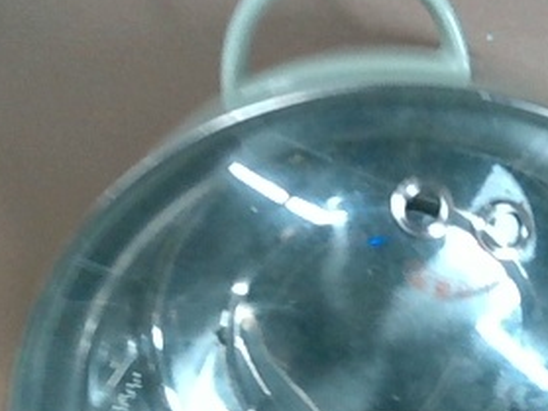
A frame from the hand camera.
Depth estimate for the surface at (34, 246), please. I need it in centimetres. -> Approx. 36.8 cm.
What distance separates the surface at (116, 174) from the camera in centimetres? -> Approx. 35.5 cm.
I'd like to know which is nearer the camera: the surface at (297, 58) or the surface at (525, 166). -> The surface at (525, 166).
